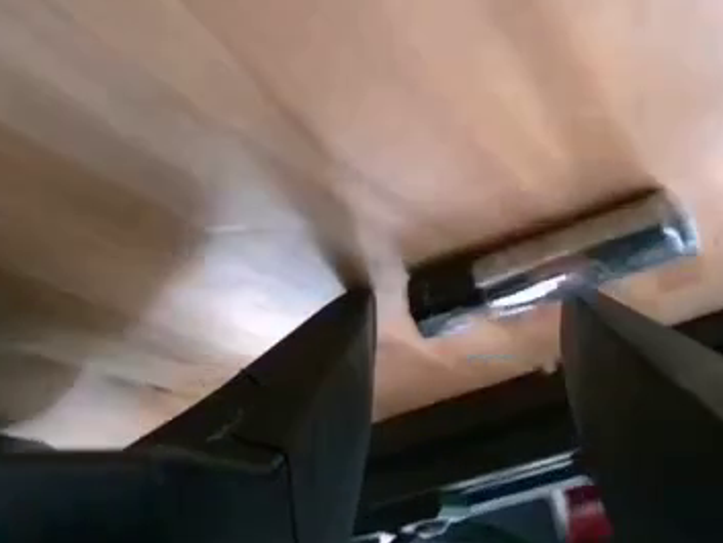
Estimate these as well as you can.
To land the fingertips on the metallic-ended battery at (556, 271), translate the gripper 1 cm right, 1 cm up and 0 cm back.
